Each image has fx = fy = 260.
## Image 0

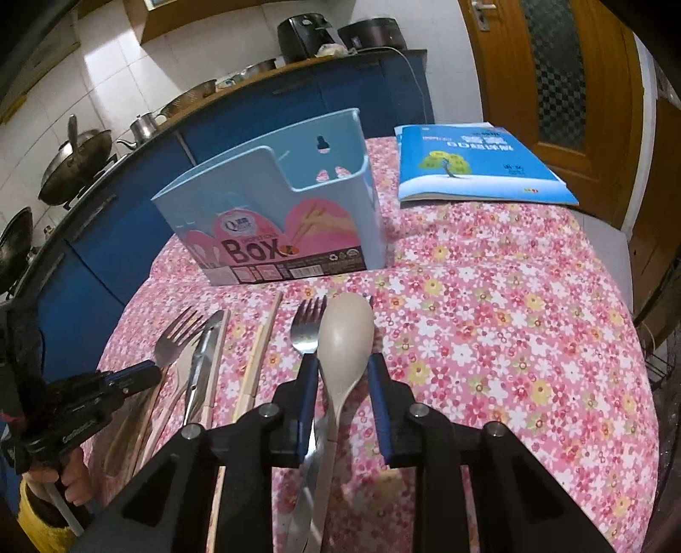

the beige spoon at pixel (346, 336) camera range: 12.4 centimeters
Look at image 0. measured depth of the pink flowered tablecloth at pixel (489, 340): 13.0 centimeters
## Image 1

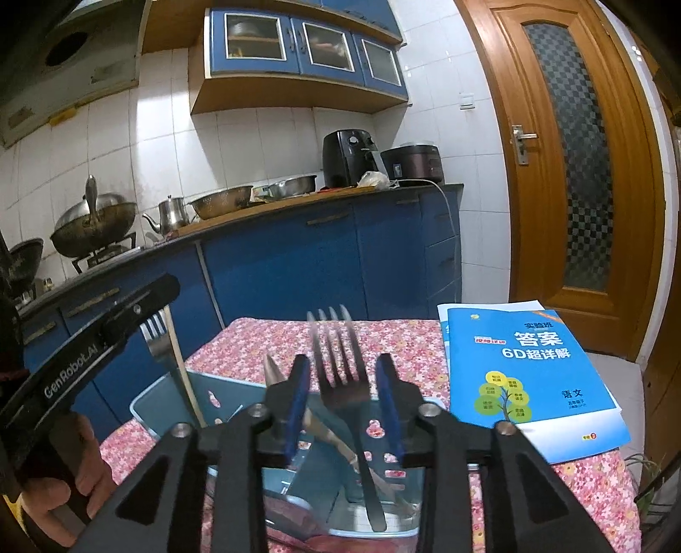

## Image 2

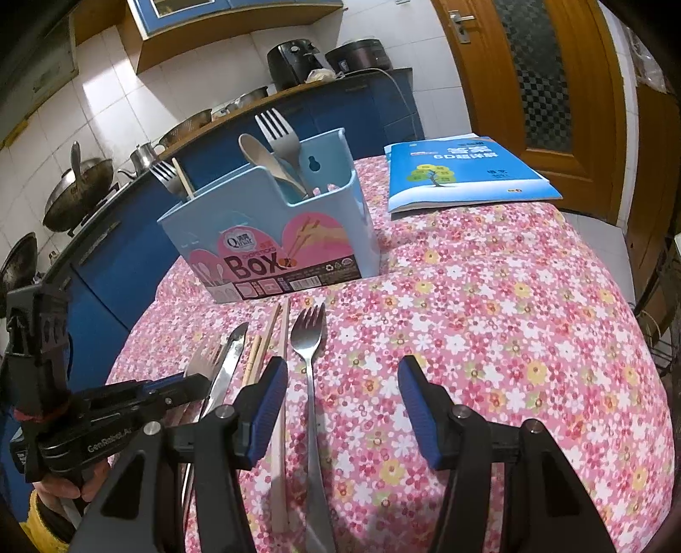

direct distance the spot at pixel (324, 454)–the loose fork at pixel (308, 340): 7.6 centimeters
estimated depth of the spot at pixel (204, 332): 23.3 centimeters
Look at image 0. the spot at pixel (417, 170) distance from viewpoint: 25.1 centimeters
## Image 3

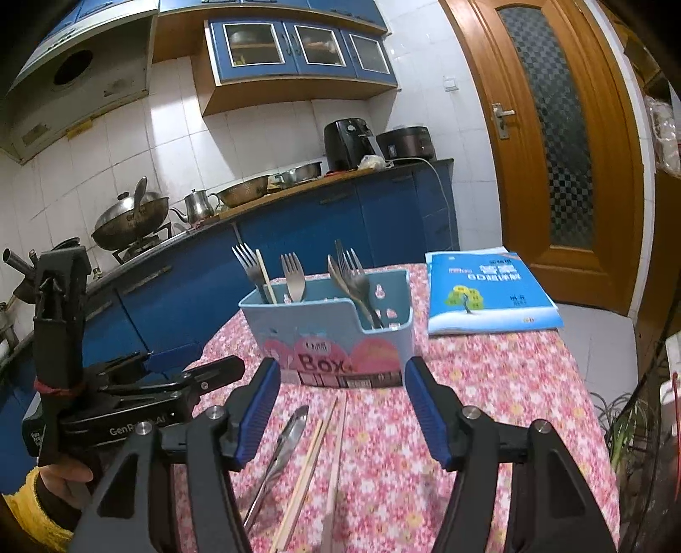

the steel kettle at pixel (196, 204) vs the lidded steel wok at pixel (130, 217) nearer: The lidded steel wok
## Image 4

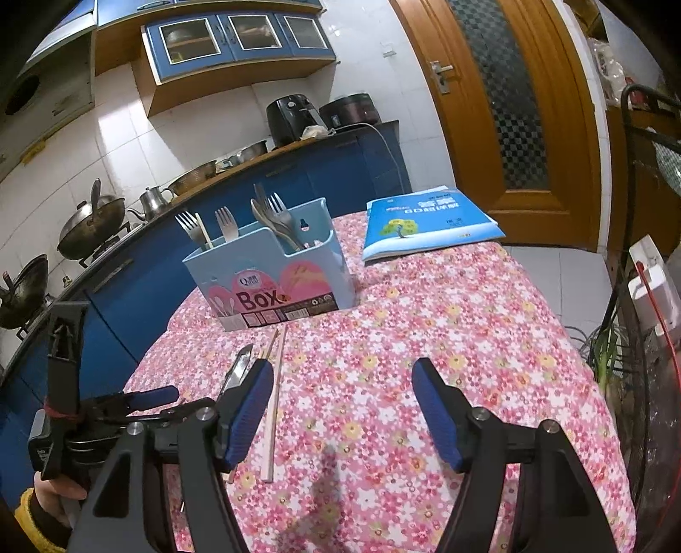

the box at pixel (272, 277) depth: 26.9 centimeters
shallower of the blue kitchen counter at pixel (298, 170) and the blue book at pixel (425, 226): The blue book
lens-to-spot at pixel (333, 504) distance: 12.0 centimeters
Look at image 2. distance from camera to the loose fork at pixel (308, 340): 17.1 centimeters
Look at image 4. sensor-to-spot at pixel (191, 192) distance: 61.2 centimeters
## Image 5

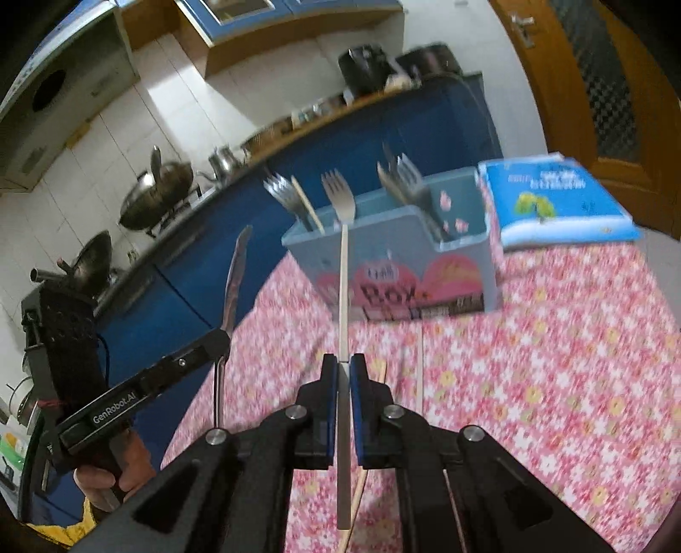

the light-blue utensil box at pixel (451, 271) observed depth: 19.7 centimeters
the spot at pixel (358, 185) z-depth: 75.5 centimeters
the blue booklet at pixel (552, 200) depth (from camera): 24.4 centimeters
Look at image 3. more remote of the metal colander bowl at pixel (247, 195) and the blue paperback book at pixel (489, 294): The metal colander bowl
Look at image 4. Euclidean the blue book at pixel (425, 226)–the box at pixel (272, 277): 23.6 centimeters
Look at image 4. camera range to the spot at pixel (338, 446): 15.4 centimeters
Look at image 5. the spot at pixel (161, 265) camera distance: 54.2 centimeters
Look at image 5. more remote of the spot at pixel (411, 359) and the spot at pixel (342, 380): The spot at pixel (411, 359)
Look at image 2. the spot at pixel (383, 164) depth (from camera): 39.2 centimeters
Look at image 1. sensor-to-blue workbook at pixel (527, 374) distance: 22.3 centimeters
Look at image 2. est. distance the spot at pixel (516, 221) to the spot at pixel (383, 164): 26.4 centimeters
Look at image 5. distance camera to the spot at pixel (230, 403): 28.3 centimeters
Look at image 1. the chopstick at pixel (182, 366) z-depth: 16.6 centimeters
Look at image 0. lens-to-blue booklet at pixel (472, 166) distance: 24.4 centimeters
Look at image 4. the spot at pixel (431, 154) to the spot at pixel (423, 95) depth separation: 22.9 centimeters
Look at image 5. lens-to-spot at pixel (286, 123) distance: 75.1 centimeters
